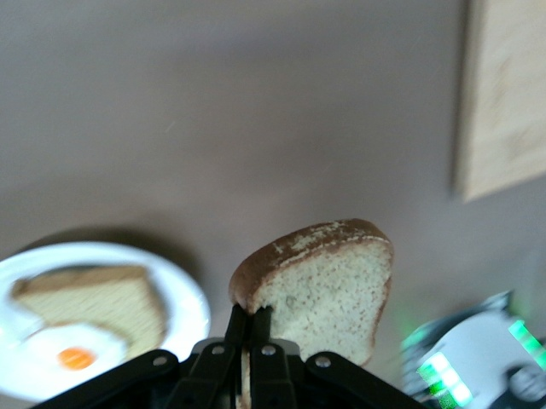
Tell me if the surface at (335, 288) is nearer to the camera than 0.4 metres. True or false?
true

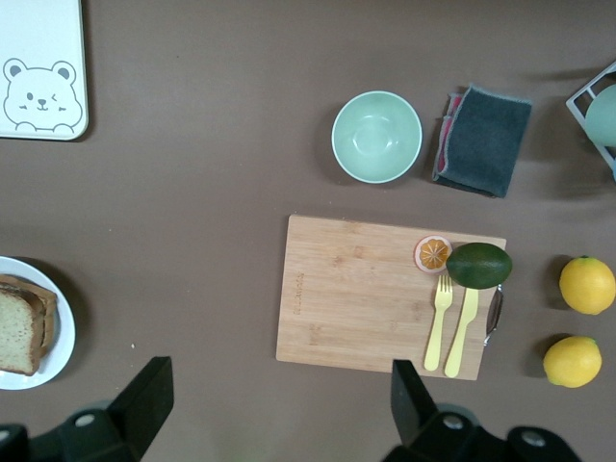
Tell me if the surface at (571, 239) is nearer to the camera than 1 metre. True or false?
true

